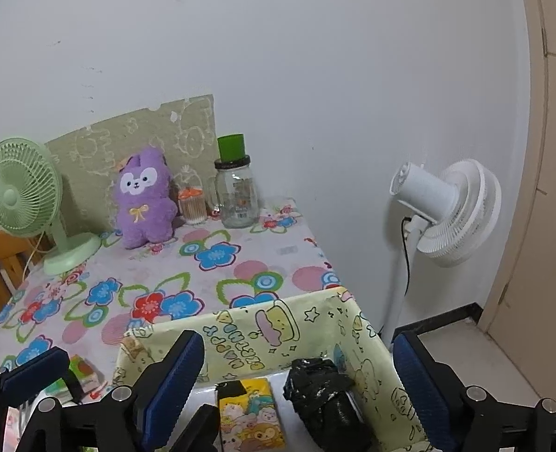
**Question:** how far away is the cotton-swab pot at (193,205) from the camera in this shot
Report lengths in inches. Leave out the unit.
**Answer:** 24.2

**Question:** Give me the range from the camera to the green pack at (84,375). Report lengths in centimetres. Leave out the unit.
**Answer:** 23.9

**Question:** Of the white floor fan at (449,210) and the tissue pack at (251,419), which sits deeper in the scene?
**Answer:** white floor fan

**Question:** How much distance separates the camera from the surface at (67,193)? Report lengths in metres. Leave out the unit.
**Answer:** 0.614

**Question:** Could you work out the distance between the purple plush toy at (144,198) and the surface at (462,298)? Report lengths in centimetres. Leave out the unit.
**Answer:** 124.7

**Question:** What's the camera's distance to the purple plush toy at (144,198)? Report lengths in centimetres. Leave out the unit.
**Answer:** 55.2

